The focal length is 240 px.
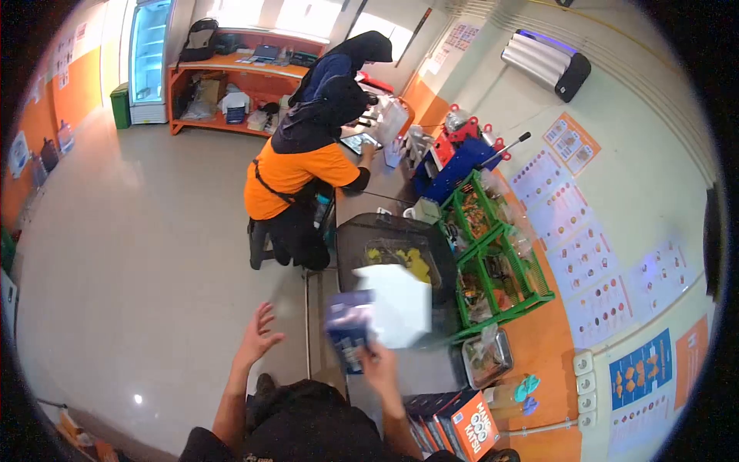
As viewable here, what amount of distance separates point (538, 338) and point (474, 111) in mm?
1382

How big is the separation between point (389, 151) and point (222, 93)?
213.1 centimetres

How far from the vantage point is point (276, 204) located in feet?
3.48

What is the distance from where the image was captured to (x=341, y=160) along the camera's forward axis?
91.4 centimetres

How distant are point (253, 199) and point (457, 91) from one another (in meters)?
1.56

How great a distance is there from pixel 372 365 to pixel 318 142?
0.83 m

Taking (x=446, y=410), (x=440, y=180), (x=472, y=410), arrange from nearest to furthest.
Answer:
(x=472, y=410), (x=446, y=410), (x=440, y=180)

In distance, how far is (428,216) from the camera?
3.239 ft

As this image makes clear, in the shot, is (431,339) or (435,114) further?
(435,114)

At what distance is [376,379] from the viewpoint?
401mm

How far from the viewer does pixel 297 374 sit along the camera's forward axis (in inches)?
45.61

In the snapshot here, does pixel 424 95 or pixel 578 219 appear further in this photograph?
pixel 424 95

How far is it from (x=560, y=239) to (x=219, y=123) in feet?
9.13

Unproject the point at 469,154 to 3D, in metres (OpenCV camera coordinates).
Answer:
(0.500, -0.403, 0.957)

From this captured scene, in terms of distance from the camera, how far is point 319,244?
5.082 feet

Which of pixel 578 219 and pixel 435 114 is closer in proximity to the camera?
pixel 578 219

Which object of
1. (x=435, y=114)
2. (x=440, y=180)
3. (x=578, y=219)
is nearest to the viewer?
(x=578, y=219)

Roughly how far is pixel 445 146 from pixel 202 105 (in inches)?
95.11

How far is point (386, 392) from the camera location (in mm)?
383

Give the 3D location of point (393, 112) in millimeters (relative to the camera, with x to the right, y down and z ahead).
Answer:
(204, -801, 1299)

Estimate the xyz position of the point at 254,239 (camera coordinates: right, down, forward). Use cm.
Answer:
(-64.4, -1.2, 133.3)

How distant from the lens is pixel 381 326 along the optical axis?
0.55m

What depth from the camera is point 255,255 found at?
1.41 metres
